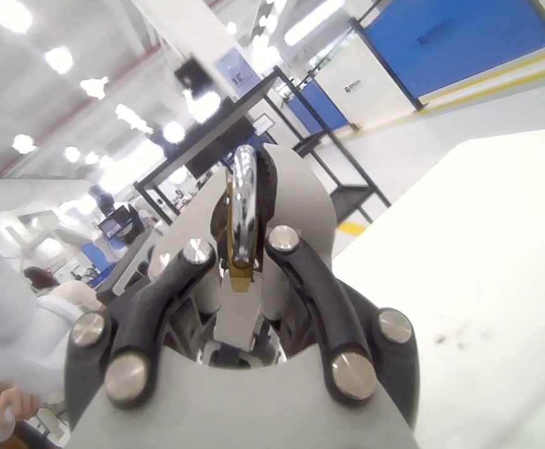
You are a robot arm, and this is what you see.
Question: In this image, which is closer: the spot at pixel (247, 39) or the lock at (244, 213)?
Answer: the lock at (244, 213)

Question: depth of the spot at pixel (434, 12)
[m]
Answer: approx. 2.200 meters

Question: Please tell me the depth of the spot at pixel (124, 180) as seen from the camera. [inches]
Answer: approx. 214.1 inches

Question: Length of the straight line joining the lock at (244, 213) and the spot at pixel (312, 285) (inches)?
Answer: approx. 1.5 inches

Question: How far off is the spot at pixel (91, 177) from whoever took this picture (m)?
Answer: approx. 5.461 meters

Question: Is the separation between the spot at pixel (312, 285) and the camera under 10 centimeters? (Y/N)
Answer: Y

